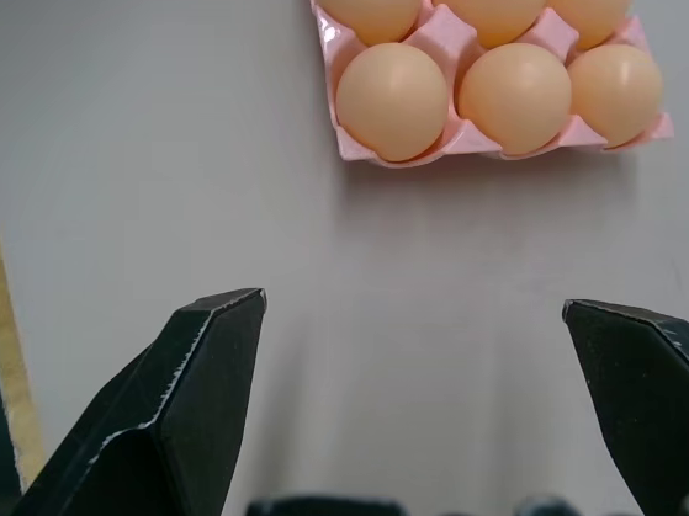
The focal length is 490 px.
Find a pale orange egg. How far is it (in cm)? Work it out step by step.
Position in the image: (392, 94)
Edge pixels: (354, 59), (434, 139)
Size in pixels = √((434 - 354)² + (139 - 59)²) = 113 px
Physical size ≈ 3.8 cm
Distance from the camera = focal length × physical size / size in pixels = 490 × 3.8 / 113 = 16.5 cm
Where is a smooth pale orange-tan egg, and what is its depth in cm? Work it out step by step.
Position in the image: (515, 91)
Edge pixels: (477, 60), (560, 129)
Size in pixels = √((560 - 477)² + (129 - 60)²) = 108 px
Physical size ≈ 3.9 cm
Distance from the camera = focal length × physical size / size in pixels = 490 × 3.9 / 108 = 17.7 cm
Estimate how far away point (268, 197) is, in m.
0.17
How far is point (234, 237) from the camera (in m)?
0.17
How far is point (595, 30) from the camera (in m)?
0.19
